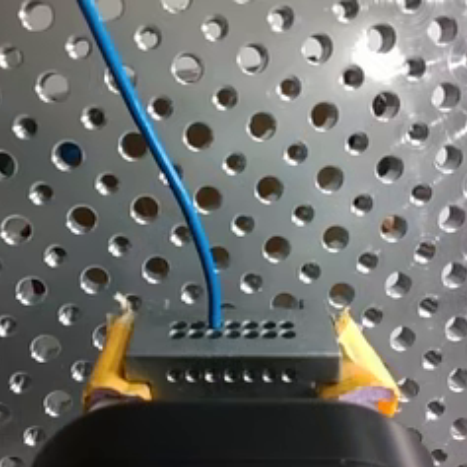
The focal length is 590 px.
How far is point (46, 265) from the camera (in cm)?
18.8
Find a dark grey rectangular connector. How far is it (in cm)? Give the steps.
Position in the image: (263, 359)
Edges: (127, 355), (339, 355)
Apparent size = 339 - 127 = 212 px
True size ≈ 4.3 cm
Depth = focal length · true size / apparent size = 590 · 4.3 / 212 = 12.0 cm
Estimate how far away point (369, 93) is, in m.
0.187
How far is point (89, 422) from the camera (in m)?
0.088
